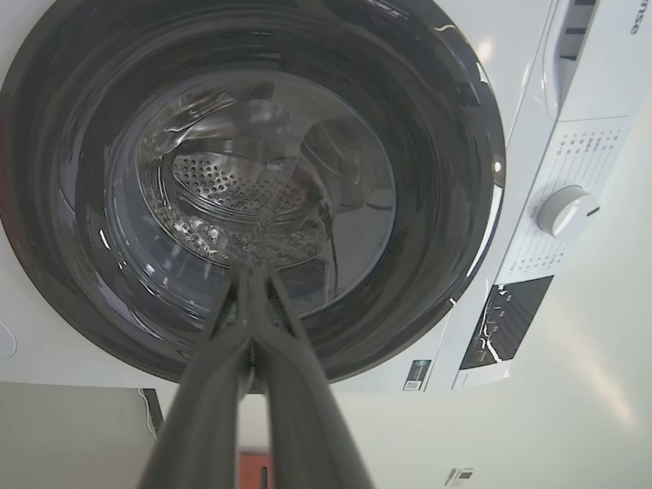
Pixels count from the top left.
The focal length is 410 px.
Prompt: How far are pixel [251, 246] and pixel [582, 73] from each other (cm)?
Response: 32.7 cm.

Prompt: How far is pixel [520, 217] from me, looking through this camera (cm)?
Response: 42.3 cm.

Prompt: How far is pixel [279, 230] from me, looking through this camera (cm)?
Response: 43.0 cm.

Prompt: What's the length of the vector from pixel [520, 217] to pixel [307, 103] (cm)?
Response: 23.6 cm.

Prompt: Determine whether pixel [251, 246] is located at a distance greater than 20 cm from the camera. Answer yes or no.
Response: Yes.

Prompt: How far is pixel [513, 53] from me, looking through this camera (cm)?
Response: 31.6 cm.

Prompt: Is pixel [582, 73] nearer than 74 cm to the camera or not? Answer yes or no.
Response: Yes.

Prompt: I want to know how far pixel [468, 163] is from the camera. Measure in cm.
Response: 35.0 cm.

